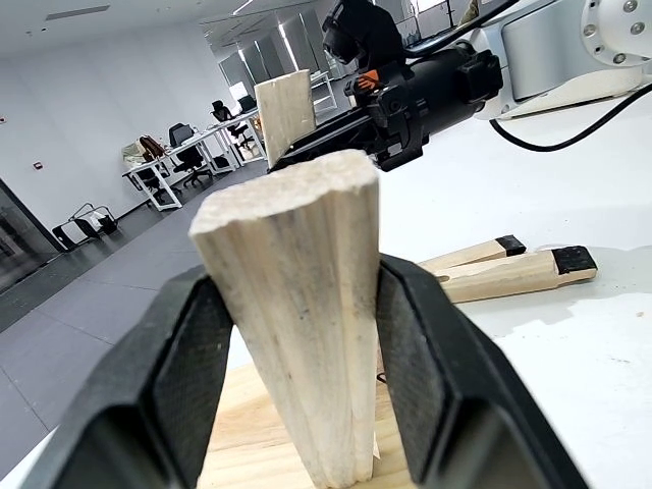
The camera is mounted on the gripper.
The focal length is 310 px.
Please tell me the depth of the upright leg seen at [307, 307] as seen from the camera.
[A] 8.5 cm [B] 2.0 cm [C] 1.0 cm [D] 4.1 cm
A
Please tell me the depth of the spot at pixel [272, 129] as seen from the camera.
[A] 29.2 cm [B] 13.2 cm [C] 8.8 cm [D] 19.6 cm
D
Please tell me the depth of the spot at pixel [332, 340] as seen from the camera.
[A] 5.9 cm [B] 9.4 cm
B
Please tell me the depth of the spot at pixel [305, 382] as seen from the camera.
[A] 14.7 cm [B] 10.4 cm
B
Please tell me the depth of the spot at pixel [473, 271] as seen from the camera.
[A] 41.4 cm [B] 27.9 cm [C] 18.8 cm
B
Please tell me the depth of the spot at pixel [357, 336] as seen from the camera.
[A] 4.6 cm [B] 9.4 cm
B
